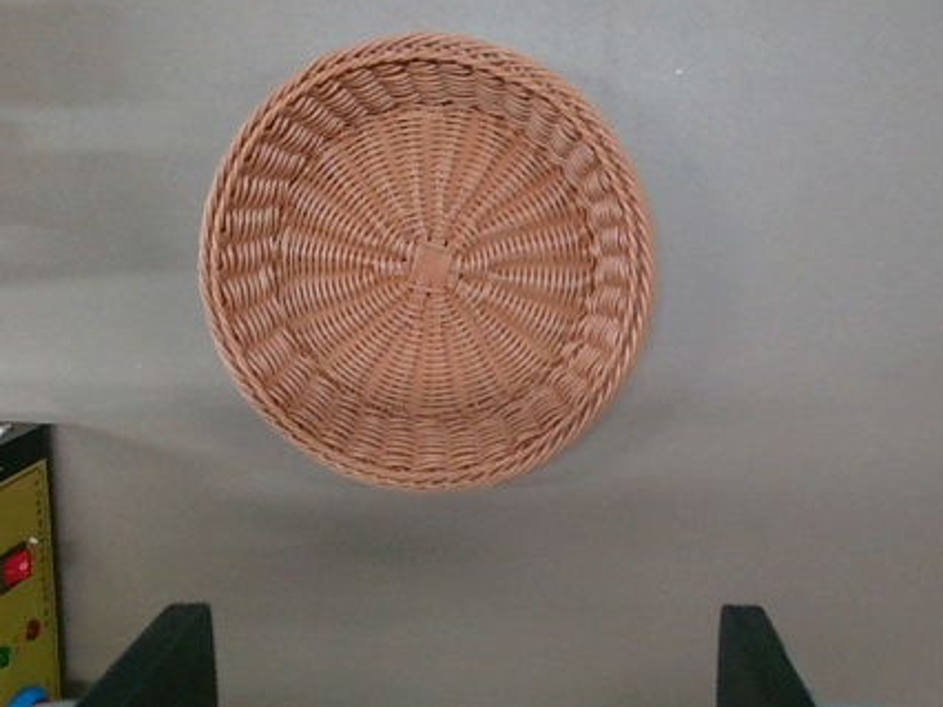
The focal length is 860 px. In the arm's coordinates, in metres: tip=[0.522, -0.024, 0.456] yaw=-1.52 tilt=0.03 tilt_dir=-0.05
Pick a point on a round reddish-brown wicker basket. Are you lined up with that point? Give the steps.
Round reddish-brown wicker basket: at (430, 253)
Spot straight below the gripper: (514, 332)
Offset right in the picture ≈ -0.057 m
Offset up in the picture ≈ 0.056 m
Picture right, in the arm's axes = (cos(yaw), sin(yaw)) = (cos(-1.52), sin(-1.52)) = (0.051, -0.999)
Picture up, in the arm's axes = (-sin(yaw), cos(yaw)) = (0.999, 0.051)
Move = offset right × picture right + offset up × picture up = -0.057 × (0.051, -0.999) + 0.056 × (0.999, 0.051) = (0.053, 0.060) m
Goal = tip + move = (0.522, -0.024) + (0.053, 0.060) = (0.575, 0.036) m
Distance to move = √(0.053² + 0.060²) = 0.080 m
Lined up (within 0.02 m)? 0.080 ≥ 0.02, so no
